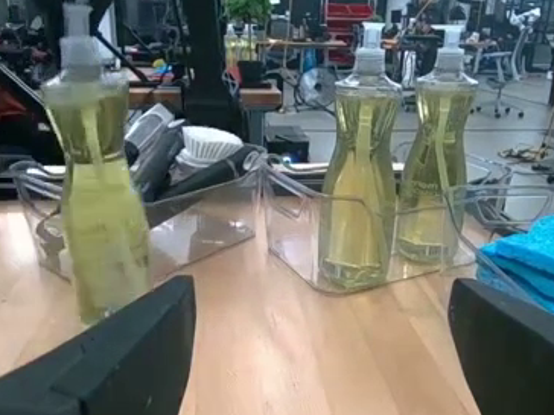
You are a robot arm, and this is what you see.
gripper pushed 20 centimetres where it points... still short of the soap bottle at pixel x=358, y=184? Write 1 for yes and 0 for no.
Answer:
1
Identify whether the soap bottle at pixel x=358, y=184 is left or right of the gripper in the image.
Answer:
right
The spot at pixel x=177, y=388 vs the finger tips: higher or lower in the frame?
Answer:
lower
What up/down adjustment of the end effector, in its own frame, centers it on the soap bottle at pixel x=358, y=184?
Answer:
7.5 centimetres down
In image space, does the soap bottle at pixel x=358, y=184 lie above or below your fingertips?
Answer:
above
